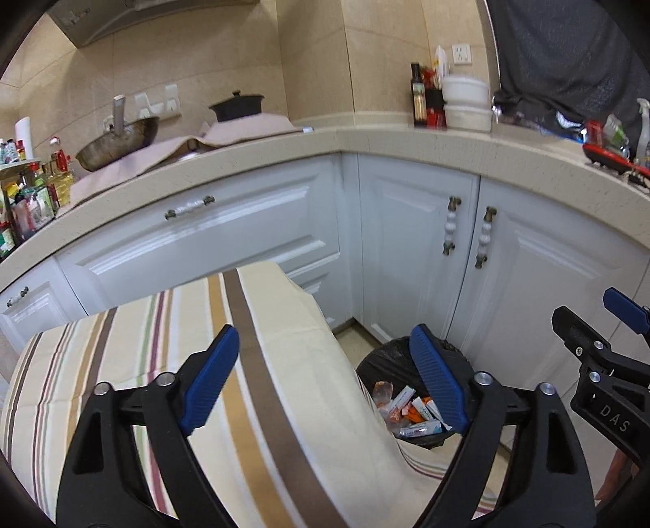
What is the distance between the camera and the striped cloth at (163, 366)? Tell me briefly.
Somewhere near 26.7 centimeters.

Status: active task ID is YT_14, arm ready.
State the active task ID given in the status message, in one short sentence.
The active task ID is YT_14.

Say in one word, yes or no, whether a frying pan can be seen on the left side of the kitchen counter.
Yes

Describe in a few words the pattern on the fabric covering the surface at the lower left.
Multicoloured stripes on cream

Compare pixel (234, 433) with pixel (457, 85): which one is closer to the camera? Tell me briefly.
Should be pixel (234, 433).

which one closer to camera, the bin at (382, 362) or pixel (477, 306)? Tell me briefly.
Pixel (477, 306), it seems.

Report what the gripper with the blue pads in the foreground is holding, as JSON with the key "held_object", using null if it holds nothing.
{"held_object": null}

